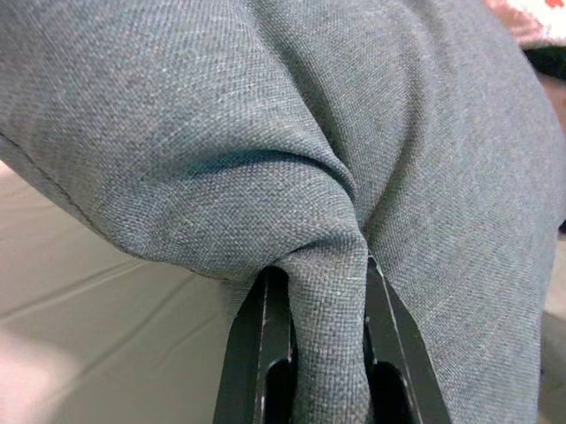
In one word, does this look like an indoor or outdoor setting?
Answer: Indoor
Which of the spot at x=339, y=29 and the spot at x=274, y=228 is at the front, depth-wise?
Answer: the spot at x=274, y=228
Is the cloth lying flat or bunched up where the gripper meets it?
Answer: It is bunched up and pinched between the gripper's fingers.
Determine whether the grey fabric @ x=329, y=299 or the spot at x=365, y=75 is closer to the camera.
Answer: the grey fabric @ x=329, y=299
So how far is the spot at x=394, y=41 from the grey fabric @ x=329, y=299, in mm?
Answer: 95 mm
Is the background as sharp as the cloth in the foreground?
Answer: No, the background is blurrier.
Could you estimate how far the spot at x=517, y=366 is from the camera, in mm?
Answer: 111 mm
